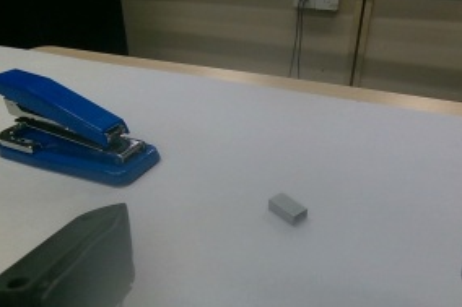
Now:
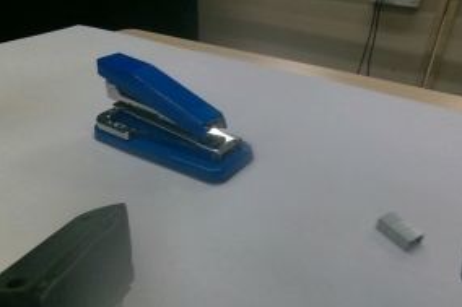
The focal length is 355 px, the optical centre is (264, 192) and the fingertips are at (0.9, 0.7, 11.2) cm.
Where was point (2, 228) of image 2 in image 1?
out of view
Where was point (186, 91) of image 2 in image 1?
[85, 101]
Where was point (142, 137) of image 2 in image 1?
[46, 149]
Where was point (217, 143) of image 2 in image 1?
[120, 148]
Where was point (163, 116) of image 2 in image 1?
[66, 127]
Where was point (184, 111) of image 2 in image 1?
[83, 120]
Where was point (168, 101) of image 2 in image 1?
[67, 112]
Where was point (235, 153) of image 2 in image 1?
[139, 156]
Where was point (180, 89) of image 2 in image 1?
[79, 99]
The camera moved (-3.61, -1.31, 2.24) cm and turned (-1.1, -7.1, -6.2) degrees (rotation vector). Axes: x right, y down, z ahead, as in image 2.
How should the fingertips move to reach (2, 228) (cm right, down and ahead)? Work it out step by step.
In image 1: out of view, so can't triangulate
Estimated depth ≈ 20.6 cm
Right of the camera ≈ -15.4 cm
Down from the camera ≈ 2.1 cm
From the fingertips = (right, down, depth) - fingertips = (-15.4, 2.1, 20.6) - (0.9, 0.7, 11.2) = (-16.3, 1.4, 9.4) cm
If I closed now, would that point be between the fingertips? no
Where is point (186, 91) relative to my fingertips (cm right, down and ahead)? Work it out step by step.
In image 1: (85, 101)
Lens distortion: small
With the camera's turn undone = (85, 101) rotated by (1.1, 7.1, 6.2) degrees = (147, 83)
Shift in x = 147 - 186 = -39 px
Pixels from centre = 147 - 264 = -117 px
Depth = (focal length * move right - pixels from centre * move ahead) / shift = (355 * (-3.61) - (-117) * 2.24) / (-39) = (-1281.55 - (-262.08)) / (-39) = -1019.47 / (-39) = 26.1 cm
Right of the camera = (x - centre x) * depth / focal length = (186 - 264) * 26.1 / 355 = -5.7 cm
Down from the camera = (y - centre y) * depth / focal length = (91 - 192) * 26.1 / 355 = -7.4 cm
From the fingertips = (right, down, depth) - fingertips = (-5.7, -7.4, 26.1) - (0.9, 0.7, 11.2) = (-6.6, -8.1, 14.9) cm
If I closed now, would that point be between the fingertips? no
